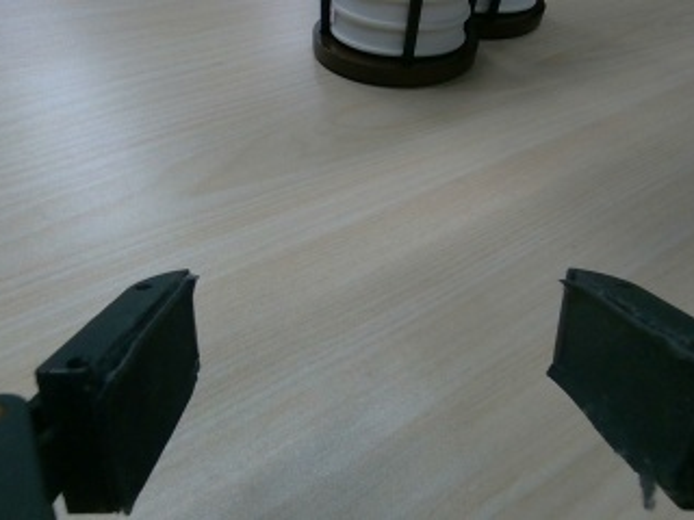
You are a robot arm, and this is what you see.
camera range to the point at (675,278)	18.4 cm
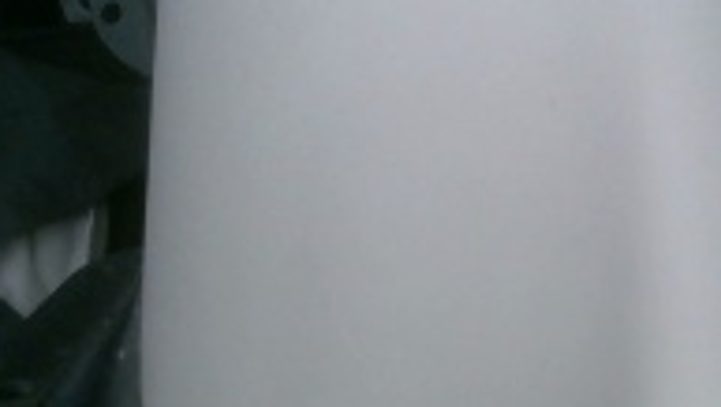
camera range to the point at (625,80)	6.8 cm
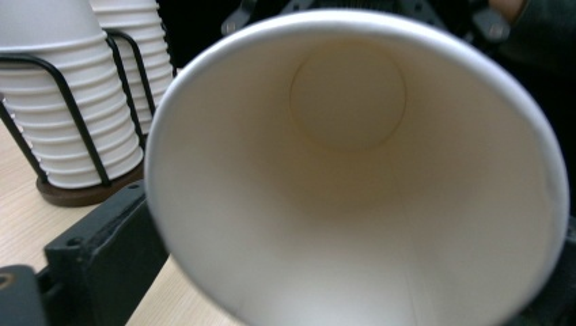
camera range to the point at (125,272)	6.5 cm
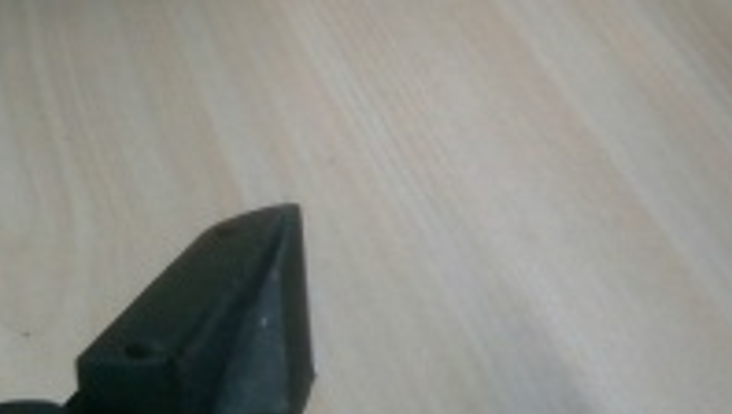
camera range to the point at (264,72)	21.2 cm
